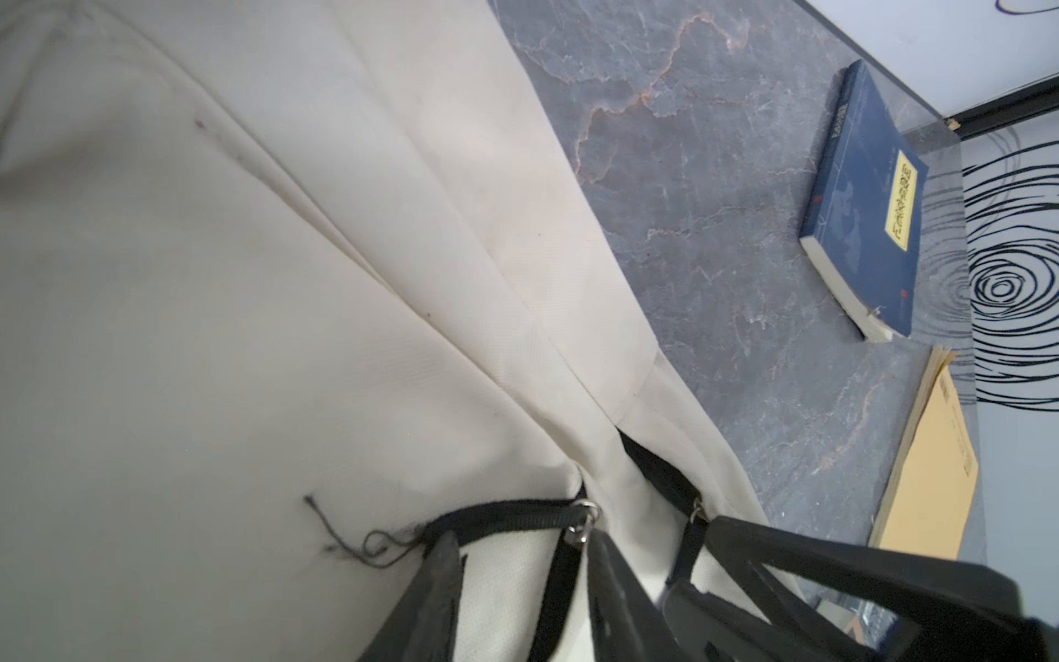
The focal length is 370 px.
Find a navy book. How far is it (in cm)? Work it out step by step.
Pixel: (862, 224)
Edge pixels: (852, 318), (875, 86)
Apparent span = sqrt((875 - 852)^2 + (318 - 86)^2) = 233 px
Physical span ≈ 19.5 cm
Depth = focal length * physical span / apparent span = 370 * 19.5 / 233 = 31.0 cm
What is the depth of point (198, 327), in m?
0.070
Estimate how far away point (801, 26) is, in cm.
28.1
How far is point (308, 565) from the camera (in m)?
0.073
